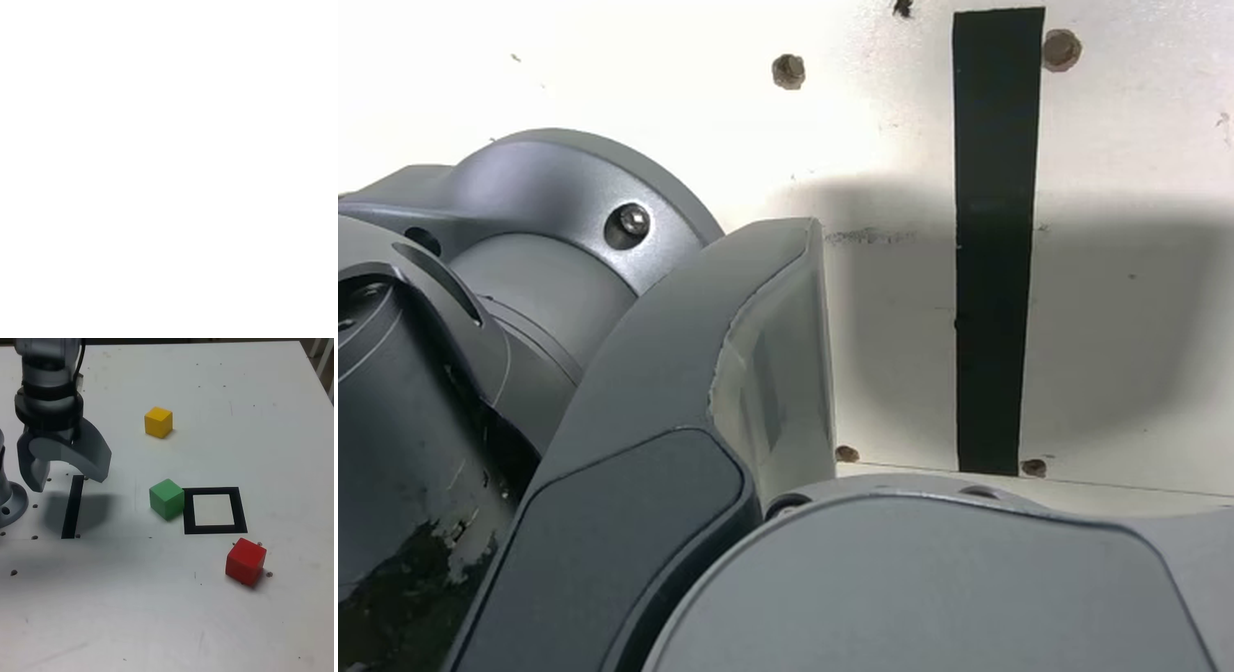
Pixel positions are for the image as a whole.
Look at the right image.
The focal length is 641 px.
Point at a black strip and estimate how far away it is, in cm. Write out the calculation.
Pixel: (997, 234)
Endpoints: (957, 239), (1032, 242)
Apparent size = sqrt((1032 - 957)**2 + (242 - 239)**2) = 75 px
True size ~ 2.0 cm
Distance = focal length * true size / apparent size = 641 * 2.0 / 75 = 17.1 cm
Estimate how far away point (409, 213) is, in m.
0.18
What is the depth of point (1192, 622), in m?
0.05
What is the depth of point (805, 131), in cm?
16.8
